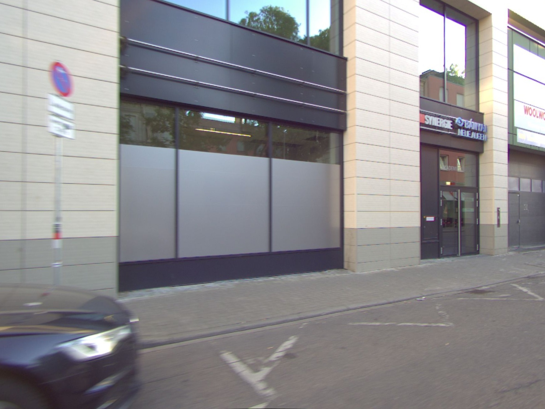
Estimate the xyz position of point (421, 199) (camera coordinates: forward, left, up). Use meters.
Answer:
(10.85, -4.78, 0.16)

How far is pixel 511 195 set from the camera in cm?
1449

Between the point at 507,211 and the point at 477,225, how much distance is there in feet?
9.86

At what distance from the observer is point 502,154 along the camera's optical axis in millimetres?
12577

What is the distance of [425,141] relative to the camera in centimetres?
1089

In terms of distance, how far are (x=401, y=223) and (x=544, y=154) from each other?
11.7m

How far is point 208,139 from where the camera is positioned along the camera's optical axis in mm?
20484

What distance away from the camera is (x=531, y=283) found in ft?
23.8

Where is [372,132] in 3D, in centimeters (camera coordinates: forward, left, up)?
(903, -268, 186)

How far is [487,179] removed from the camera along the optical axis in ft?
39.8

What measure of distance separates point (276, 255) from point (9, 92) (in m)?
5.66

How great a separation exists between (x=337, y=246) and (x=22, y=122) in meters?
7.14

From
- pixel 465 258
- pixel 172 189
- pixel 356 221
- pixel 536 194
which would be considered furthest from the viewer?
pixel 536 194

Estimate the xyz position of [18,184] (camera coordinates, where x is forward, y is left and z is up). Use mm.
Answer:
(5044, 3857, 292)

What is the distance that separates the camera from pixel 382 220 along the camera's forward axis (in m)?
9.14

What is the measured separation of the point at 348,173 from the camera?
28.7 feet

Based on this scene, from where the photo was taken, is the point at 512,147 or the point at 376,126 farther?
the point at 512,147

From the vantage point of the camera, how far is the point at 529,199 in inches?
602

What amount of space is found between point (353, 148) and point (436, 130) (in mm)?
4063

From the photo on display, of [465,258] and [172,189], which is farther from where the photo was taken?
[465,258]

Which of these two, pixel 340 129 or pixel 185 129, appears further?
pixel 185 129

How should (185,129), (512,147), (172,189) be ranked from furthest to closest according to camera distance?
(185,129), (512,147), (172,189)

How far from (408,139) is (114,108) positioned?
7.78 m
